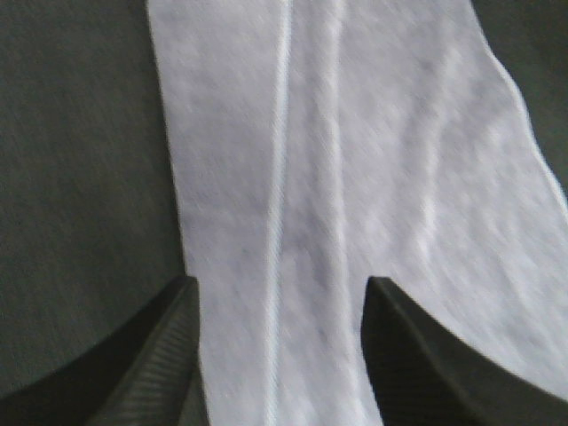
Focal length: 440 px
the spot at (342, 81) depth from viewpoint: 0.285 meters.
the spot at (524, 328) depth (from camera): 0.284 meters.
which nearer the spot at (548, 334) vs the spot at (453, 336): The spot at (453, 336).
